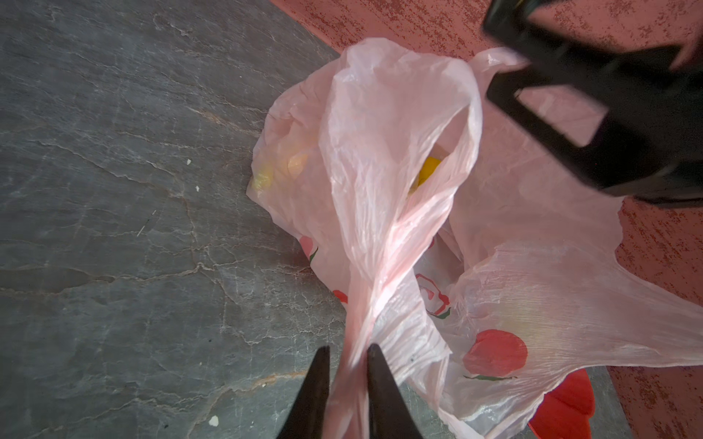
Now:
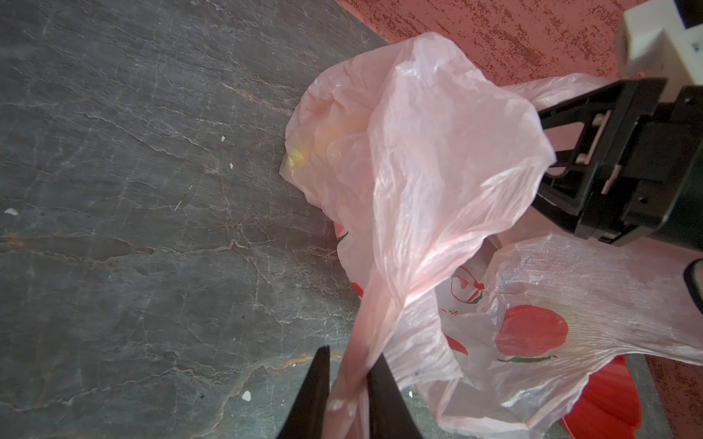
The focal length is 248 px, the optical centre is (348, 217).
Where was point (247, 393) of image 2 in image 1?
[215, 418]
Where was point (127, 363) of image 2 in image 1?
[83, 398]
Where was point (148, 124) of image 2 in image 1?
[108, 150]
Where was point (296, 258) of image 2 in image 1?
[265, 277]
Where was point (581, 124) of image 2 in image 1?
moved
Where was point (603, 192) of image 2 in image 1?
moved
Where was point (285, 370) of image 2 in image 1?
[254, 390]
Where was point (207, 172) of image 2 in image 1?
[171, 195]
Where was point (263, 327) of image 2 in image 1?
[231, 349]
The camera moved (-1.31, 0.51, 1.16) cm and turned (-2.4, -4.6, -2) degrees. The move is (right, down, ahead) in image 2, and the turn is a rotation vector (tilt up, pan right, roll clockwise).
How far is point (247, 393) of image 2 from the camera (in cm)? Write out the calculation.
In image 1: (215, 418)
Lens distortion: small, but non-square pixels can throw off triangulation
Depth by eye ≈ 18.1 cm
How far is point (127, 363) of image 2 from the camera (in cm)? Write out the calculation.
In image 1: (83, 398)
Lens distortion: small, but non-square pixels can throw off triangulation
Depth by eye ≈ 15.8 cm
